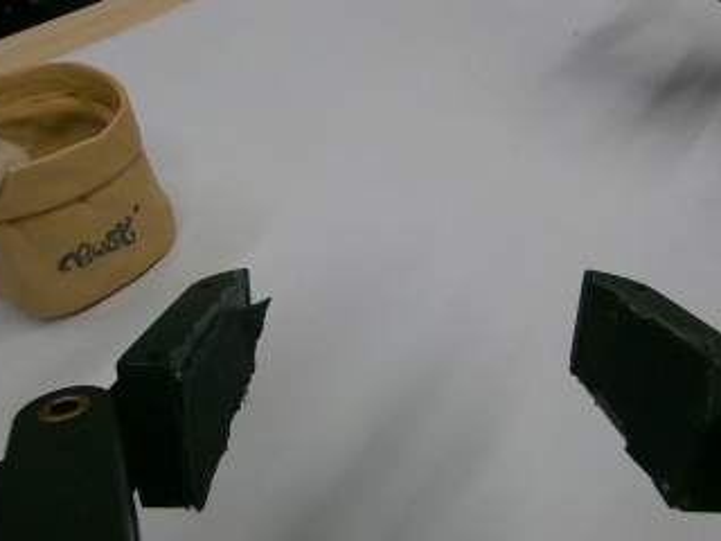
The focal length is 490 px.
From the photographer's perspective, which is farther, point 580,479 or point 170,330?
point 580,479

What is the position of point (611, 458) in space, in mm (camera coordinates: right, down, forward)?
(100, 75, 191)

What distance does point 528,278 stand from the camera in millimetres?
245

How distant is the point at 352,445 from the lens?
0.630 feet

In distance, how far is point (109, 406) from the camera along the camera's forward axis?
6.6 cm

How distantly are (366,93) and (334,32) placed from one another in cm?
8.6

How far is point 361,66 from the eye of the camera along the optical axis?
1.176 ft

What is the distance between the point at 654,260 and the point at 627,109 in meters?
0.140

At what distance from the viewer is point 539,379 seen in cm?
21.2

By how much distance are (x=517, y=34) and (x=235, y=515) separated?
1.301 ft

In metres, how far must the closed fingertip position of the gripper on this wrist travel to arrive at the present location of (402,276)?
0.130

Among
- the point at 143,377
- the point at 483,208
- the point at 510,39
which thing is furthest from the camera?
the point at 510,39

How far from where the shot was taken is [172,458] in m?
0.070

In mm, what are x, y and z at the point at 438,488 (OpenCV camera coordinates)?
(29, 82, 183)

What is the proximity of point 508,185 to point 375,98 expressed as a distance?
11.4 cm

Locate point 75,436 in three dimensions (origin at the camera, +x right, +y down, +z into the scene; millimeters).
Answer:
(-35, 20, 61)

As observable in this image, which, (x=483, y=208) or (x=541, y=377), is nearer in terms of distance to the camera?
(x=541, y=377)

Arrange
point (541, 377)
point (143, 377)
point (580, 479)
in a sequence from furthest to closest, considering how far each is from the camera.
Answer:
point (541, 377), point (580, 479), point (143, 377)

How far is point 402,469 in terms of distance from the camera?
0.187 metres

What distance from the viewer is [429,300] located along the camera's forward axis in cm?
23.5

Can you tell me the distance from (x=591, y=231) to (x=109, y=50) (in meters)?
0.353

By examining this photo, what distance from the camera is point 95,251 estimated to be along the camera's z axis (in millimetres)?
204

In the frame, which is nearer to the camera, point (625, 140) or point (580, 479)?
point (580, 479)

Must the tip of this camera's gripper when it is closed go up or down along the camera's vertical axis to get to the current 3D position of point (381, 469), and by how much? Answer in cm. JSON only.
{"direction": "down", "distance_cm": 6.9}

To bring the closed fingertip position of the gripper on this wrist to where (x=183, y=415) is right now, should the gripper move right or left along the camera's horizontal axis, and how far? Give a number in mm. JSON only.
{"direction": "left", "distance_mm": 37}

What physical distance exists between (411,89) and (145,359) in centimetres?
31.6

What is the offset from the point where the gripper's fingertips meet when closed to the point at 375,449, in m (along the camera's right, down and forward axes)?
(-0.006, 0.063, 0.078)
